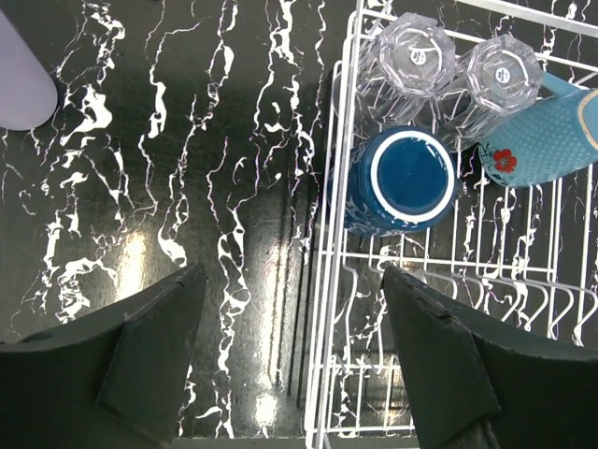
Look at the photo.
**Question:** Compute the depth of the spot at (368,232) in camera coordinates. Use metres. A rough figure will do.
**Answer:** About 0.34 m from the camera.

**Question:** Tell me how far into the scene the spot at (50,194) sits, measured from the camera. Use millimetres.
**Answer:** 314 mm from the camera.

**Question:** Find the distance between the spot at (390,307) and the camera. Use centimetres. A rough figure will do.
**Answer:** Estimated at 14 cm.

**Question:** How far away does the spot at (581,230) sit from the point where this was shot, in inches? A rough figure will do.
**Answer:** It's about 17 in away.

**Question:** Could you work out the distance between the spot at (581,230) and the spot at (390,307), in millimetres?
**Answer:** My estimate is 434 mm.

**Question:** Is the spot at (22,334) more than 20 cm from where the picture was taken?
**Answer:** Yep

